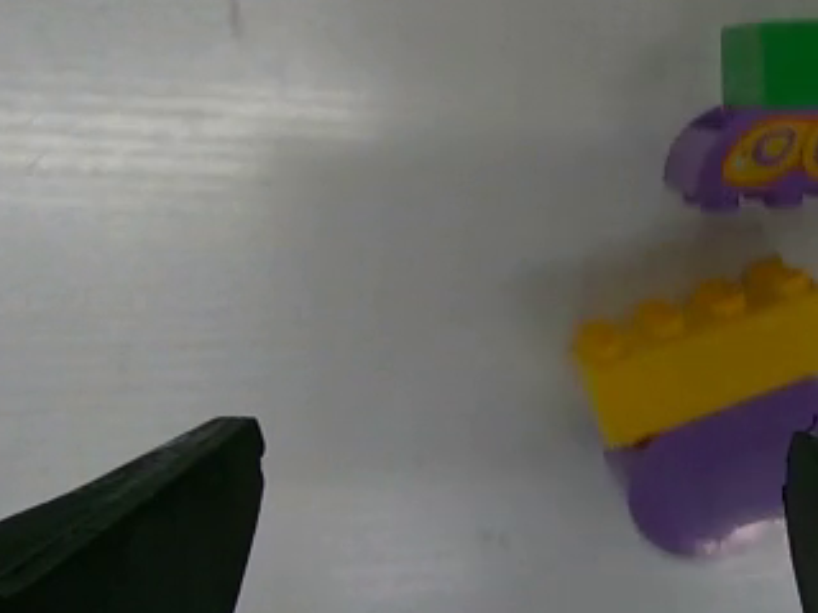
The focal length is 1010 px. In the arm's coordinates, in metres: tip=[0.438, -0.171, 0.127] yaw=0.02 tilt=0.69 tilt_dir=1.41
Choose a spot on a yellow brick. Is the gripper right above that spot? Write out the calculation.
Yellow brick: pixel (668, 366)
Going straight down, the gripper lands at: (470, 315)
Error right in the picture: about 0.045 m
Error up in the picture: about -0.008 m
Picture right, in the arm's axes = (cos(yaw), sin(yaw)) = (cos(0.02), sin(0.02)) = (1.000, 0.020)
Picture up, in the arm's axes = (-sin(yaw), cos(yaw)) = (-0.020, 1.000)
Move = error right * picture right + error up * picture up = 0.045 * (1.000, 0.020) + (-0.008) * (-0.020, 1.000) = (0.045, -0.007) m
Goal = tip + move = (0.438, -0.171) + (0.045, -0.007) = (0.483, -0.178) m
Length of the move = sqrt(0.045^2 + (-0.007)^2) = 0.046 m
Lined up (within 0.02 m)? 0.046 >= 0.02, so no
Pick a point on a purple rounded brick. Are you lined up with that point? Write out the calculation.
Purple rounded brick: pixel (770, 157)
Going straight down, the gripper lands at: (470, 315)
Error right in the picture: about 0.067 m
Error up in the picture: about 0.042 m
Picture right, in the arm's axes = (cos(yaw), sin(yaw)) = (cos(0.02), sin(0.02)) = (1.000, 0.020)
Picture up, in the arm's axes = (-sin(yaw), cos(yaw)) = (-0.020, 1.000)
Move = error right * picture right + error up * picture up = 0.067 * (1.000, 0.020) + 0.042 * (-0.020, 1.000) = (0.066, 0.043) m
Goal = tip + move = (0.438, -0.171) + (0.066, 0.043) = (0.504, -0.128) m
Length of the move = sqrt(0.066^2 + 0.043^2) = 0.079 m
Lined up (within 0.02 m)? 0.079 >= 0.02, so no
